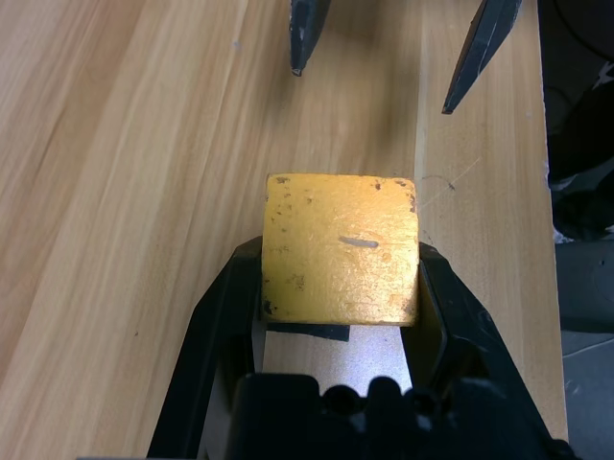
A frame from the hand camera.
1. What gripper opening do I need for the yellow block at [340, 239] in mm?
41 mm
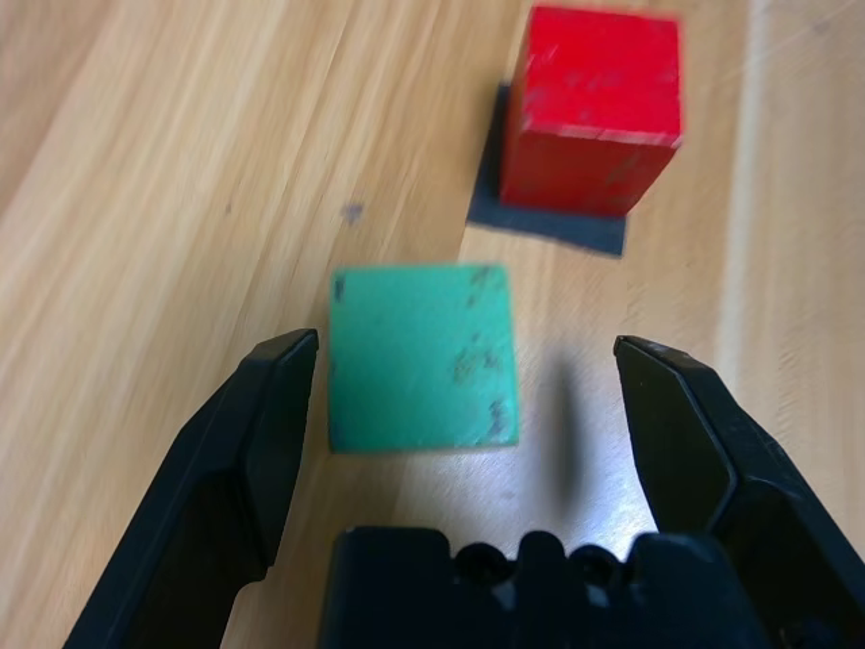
2. What gripper opening do I need for the green block at [422, 337] in mm?
37 mm
